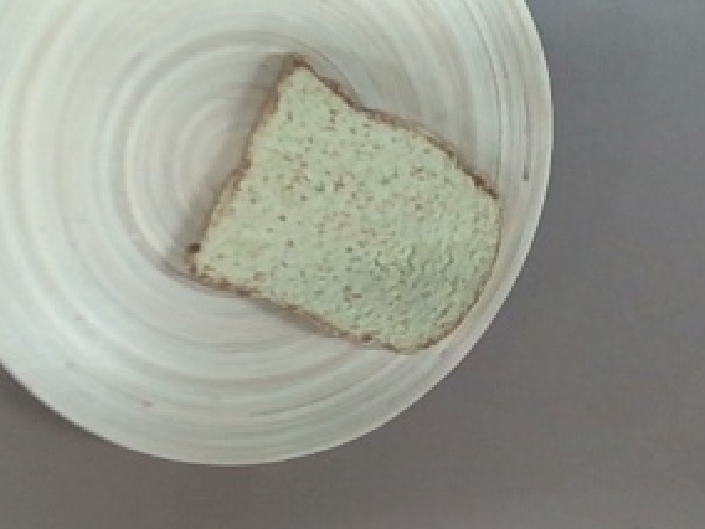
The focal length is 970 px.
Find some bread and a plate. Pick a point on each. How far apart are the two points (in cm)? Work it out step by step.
Bread: pixel (351, 234), depth ≈ 48.4 cm
Plate: pixel (98, 271), depth ≈ 47.4 cm
Gap in the image plane ≈ 12.7 cm
Depth gap = 48.4 - 47.4 = 1.0 cm
Straight-line distance = sqrt(gap in the image plane^2 + depth gap^2) = sqrt(12.7^2 + 1.0^2) = 12.7 cm
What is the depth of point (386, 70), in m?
0.48
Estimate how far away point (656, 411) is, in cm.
63.6
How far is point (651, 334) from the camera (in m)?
0.61
